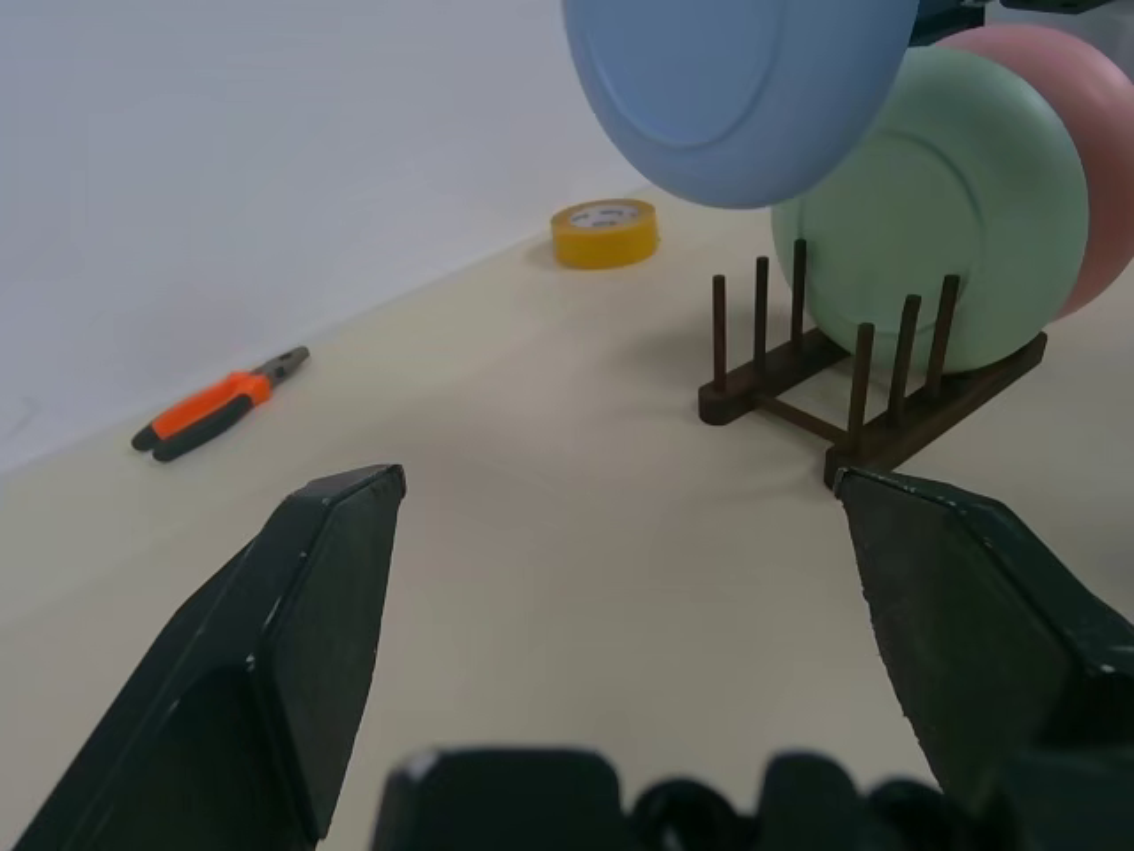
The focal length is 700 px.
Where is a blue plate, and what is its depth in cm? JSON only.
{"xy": [734, 101], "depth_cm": 26.5}
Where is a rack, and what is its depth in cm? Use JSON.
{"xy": [915, 417], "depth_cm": 38.4}
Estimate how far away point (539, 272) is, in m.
0.680
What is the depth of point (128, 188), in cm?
49.4
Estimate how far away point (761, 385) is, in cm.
43.2
